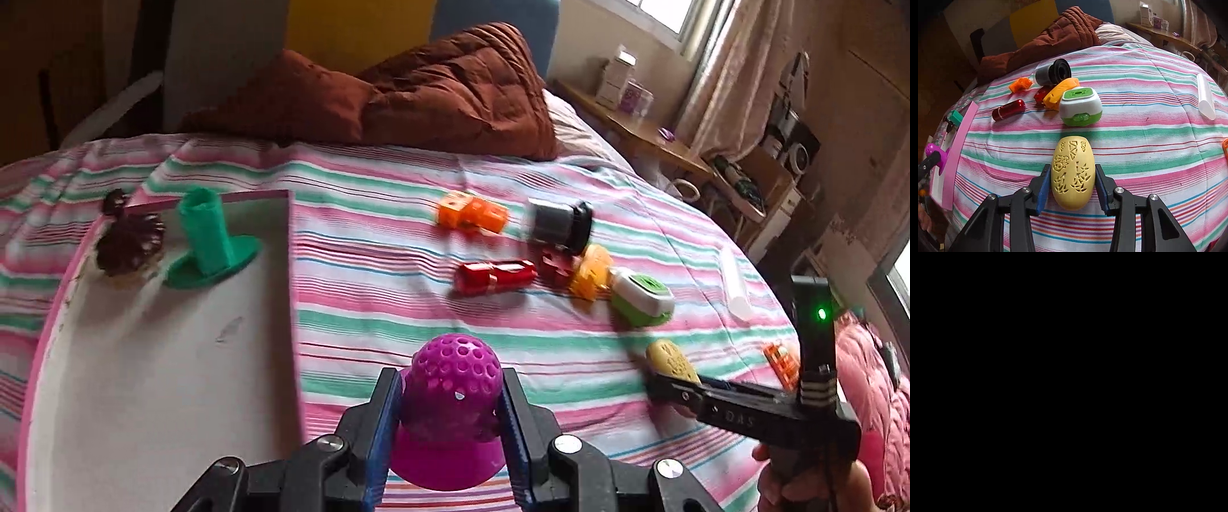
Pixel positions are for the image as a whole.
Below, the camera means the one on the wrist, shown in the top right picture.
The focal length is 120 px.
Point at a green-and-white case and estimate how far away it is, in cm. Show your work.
Location: (1080, 108)
Edge pixels: (1058, 113), (1100, 100)
Size in the image = sqrt((1100 - 1058)^2 + (113 - 100)^2) = 44 px
Physical size ≈ 4.9 cm
Distance = focal length * physical size / size in the image = 120 * 4.9 / 44 = 13.4 cm
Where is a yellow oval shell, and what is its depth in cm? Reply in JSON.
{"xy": [1072, 175], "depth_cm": 9.6}
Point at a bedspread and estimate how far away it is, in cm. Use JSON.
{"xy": [1150, 145], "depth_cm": 12.5}
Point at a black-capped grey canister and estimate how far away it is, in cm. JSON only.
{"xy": [1053, 75], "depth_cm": 18.7}
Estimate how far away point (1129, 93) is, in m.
0.177
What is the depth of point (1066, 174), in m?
0.097
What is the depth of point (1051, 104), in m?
0.176
